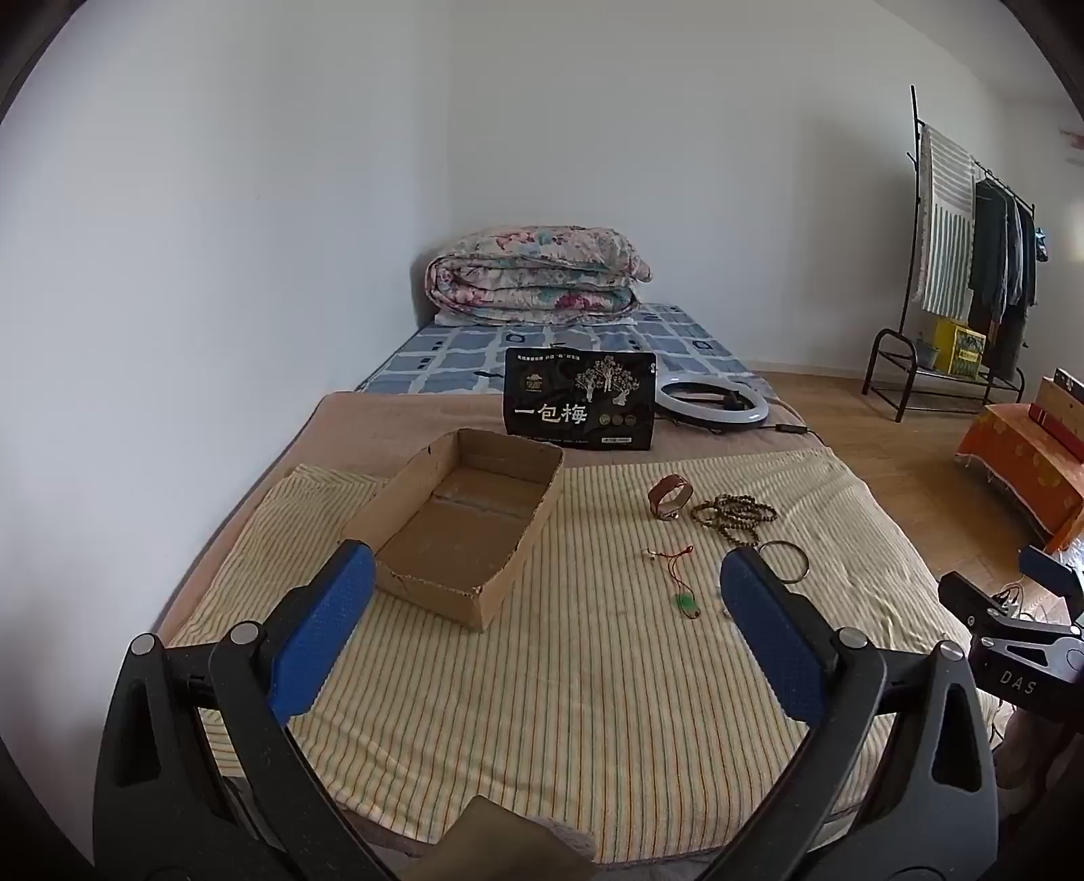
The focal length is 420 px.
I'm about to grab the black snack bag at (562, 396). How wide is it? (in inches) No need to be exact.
about 6 inches

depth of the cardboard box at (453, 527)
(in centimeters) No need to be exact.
about 48 centimeters

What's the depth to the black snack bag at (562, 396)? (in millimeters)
about 647 millimeters

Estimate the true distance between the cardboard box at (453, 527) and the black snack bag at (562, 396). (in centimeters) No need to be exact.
about 27 centimeters

